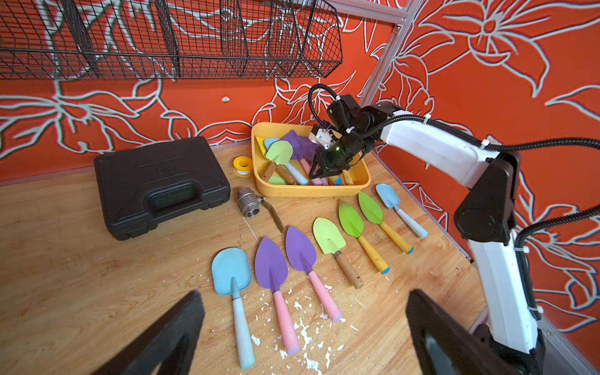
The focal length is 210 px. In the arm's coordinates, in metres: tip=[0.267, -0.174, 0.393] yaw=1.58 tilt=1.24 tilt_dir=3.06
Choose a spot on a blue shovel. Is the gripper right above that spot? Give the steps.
Blue shovel: at (232, 275)
Spot straight below the gripper: (247, 369)
Offset right in the image ≈ -0.057 m
Offset up in the image ≈ 0.141 m
Image right, in the arm's axes = (cos(yaw), sin(yaw)) = (cos(1.58), sin(1.58)) = (-0.009, 1.000)
Image up, in the arm's axes = (-sin(yaw), cos(yaw)) = (-1.000, -0.009)
Move = offset right × image right + offset up × image up = -0.057 × (-0.009, 1.000) + 0.141 × (-1.000, -0.009) = (-0.140, -0.058) m
Goal = tip + move = (0.267, -0.174) + (-0.140, -0.058) = (0.127, -0.232) m
Length of the move = √((-0.140)² + (-0.058)²) = 0.152 m
Lined up (within 0.02 m)? 0.152 ≥ 0.02, so no
